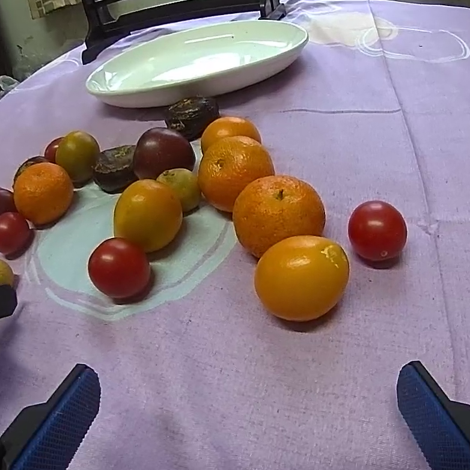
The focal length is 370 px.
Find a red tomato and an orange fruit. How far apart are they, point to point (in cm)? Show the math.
Red tomato: at (376, 225), depth ≈ 16.2 cm
Orange fruit: at (273, 209), depth ≈ 16.6 cm
Difference across the image ≈ 4.8 cm
Depth difference = 16.6 − 16.2 = 0.4 cm
Total distance = √(difference across the image² + depth difference²) = √(4.8² + 0.4²) = 4.8 cm
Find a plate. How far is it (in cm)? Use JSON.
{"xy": [213, 60], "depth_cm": 40.8}
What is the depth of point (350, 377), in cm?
13.8
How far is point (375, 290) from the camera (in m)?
0.163
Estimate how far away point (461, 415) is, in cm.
7.8
